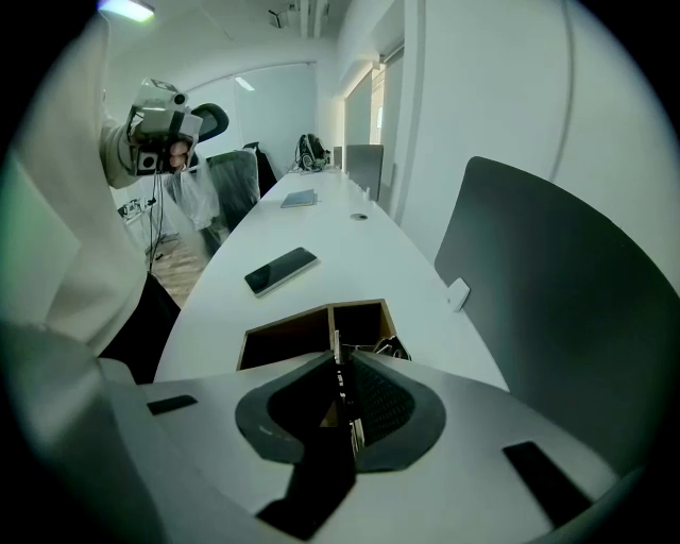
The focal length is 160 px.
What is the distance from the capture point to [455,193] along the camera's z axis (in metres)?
0.35

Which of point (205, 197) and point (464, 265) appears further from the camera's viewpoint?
point (205, 197)

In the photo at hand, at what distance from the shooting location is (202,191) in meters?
0.54

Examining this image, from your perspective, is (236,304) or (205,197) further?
(205,197)

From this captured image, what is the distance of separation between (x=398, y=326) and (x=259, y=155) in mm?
2698

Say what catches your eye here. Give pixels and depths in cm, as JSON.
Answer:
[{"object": "wooden box", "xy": [278, 339], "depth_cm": 17.7}]

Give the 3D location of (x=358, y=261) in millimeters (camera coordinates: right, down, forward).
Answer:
(40, -25, 384)

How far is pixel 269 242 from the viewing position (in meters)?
0.46

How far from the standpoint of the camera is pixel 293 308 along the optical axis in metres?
0.29

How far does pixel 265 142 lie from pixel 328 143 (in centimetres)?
96.8

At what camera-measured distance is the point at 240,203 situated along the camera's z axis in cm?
70.3

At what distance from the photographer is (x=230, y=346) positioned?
22.4 cm

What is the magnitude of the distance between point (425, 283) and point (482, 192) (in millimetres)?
206

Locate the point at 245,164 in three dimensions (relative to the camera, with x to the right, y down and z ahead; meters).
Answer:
(-0.444, -0.500, 0.593)

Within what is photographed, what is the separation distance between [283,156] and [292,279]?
260.0 cm

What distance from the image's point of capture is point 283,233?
1.634 feet

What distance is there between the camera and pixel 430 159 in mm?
408

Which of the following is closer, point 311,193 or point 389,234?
point 389,234
